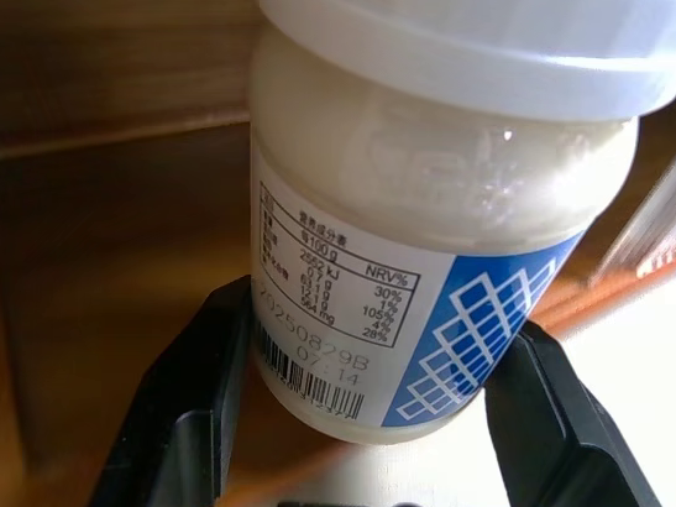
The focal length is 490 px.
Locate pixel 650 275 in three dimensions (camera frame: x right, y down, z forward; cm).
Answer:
(12.1, 0.8, 18.7)

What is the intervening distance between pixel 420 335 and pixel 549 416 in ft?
0.084

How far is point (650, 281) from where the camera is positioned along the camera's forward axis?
18.7 cm

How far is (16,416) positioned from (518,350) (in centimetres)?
11.1

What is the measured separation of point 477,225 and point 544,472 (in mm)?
45

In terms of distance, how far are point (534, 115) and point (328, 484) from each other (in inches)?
3.77

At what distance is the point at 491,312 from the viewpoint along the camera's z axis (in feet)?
0.226

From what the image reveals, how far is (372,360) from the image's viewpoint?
0.244ft

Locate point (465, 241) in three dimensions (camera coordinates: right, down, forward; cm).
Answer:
(1.5, -0.1, 5.9)

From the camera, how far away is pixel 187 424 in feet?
0.221

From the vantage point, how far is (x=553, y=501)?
0.076 meters

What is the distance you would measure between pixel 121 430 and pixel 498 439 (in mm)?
67

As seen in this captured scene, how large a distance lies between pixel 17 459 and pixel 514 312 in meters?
0.107

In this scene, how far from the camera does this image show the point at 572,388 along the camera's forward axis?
0.077m

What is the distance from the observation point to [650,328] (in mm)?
174

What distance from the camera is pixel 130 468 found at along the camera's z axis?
0.199ft

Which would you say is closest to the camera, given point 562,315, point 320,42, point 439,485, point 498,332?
point 320,42

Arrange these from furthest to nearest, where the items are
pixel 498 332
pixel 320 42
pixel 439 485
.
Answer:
pixel 439 485 > pixel 498 332 > pixel 320 42

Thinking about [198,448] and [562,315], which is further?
[562,315]

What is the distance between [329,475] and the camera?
0.377 feet

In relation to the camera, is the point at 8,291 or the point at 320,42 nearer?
the point at 320,42

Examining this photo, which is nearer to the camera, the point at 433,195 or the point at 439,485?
the point at 433,195

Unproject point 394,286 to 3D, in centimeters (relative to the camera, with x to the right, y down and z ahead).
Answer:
(0.7, 0.4, 6.4)
